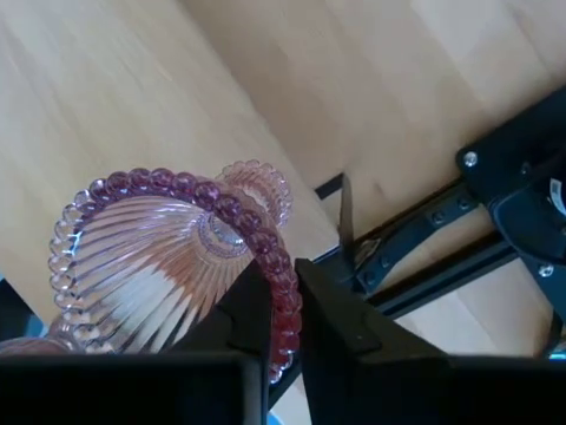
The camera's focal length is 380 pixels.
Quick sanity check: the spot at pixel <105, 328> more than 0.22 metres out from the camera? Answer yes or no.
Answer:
No.
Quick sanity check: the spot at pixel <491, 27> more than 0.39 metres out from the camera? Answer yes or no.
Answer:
No.
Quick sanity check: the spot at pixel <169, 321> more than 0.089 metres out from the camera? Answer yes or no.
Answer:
Yes.
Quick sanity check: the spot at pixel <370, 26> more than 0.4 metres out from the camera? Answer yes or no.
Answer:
No.
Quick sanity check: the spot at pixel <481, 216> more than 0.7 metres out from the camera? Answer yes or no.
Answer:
No.
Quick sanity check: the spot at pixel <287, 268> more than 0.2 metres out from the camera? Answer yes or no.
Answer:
No.
